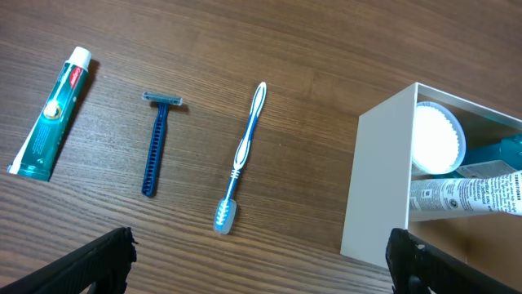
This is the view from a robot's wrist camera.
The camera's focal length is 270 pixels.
If this shot were displayed unmirrored, unlike a selfie preview, is the blue razor at [165, 100] on the right or left of the toothpaste tube at [33, 162]? right
Is it false or true that the blue-white toothbrush at [225, 212] lies on the side of the toothpaste tube at [33, 162] opposite the left? true
With image rows numbered from the top starting at zero, is the row number of the blue-white toothbrush at [225, 212] larger than that of the blue razor at [165, 100]? yes
Is the blue razor at [165, 100] lost if only the right half of the frame is kept? yes
